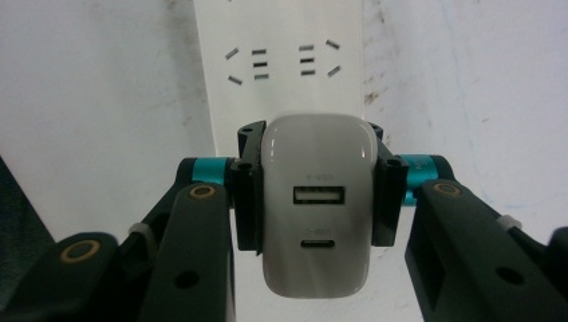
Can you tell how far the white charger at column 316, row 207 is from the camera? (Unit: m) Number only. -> 0.090
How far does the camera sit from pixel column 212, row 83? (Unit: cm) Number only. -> 15.6
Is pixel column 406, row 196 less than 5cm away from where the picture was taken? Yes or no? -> no
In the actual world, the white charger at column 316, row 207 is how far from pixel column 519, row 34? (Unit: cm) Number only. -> 19.3
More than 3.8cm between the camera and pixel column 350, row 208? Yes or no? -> yes
